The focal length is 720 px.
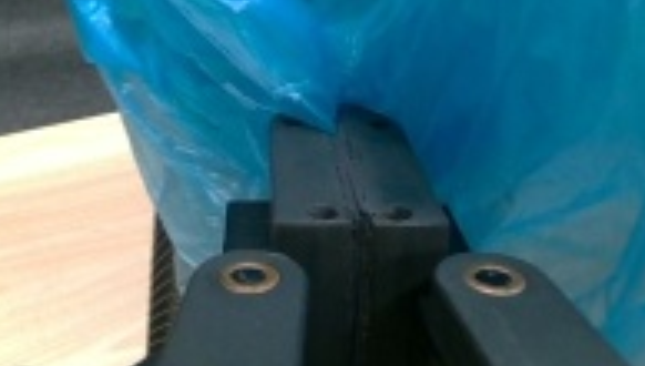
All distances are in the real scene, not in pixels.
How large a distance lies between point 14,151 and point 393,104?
34.9 centimetres

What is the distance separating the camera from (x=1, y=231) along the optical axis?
36.9 centimetres

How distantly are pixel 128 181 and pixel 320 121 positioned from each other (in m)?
0.325

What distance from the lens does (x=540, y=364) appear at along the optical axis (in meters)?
0.069

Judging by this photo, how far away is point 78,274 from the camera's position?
1.183 ft

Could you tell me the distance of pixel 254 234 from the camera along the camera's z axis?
3.73 inches

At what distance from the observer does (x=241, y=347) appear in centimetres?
6.8

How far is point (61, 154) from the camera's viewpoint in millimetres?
426

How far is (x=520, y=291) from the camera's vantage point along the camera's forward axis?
0.252ft

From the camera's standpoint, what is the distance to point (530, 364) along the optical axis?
0.069m

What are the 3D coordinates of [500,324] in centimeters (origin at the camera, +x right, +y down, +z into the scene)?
(1.7, 1.4, 7.3)

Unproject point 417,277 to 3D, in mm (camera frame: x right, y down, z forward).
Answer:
(11, 11, 89)

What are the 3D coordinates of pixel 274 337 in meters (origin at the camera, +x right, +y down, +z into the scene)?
(-0.005, 0.015, 0.069)

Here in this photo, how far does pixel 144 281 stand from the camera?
0.368 meters
